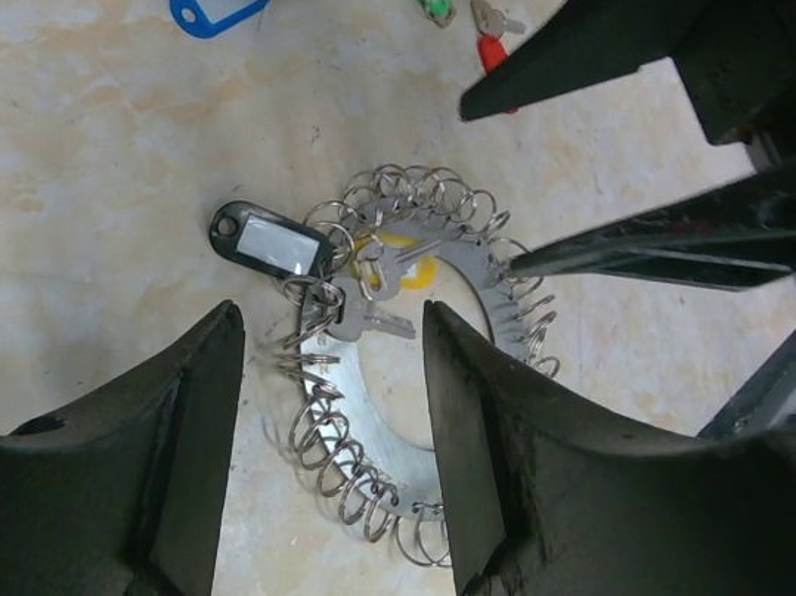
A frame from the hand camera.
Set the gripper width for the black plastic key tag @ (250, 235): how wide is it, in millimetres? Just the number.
20
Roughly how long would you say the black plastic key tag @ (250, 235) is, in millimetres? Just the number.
47
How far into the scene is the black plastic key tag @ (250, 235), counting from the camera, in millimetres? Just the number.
207
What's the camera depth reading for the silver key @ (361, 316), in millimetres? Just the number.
236
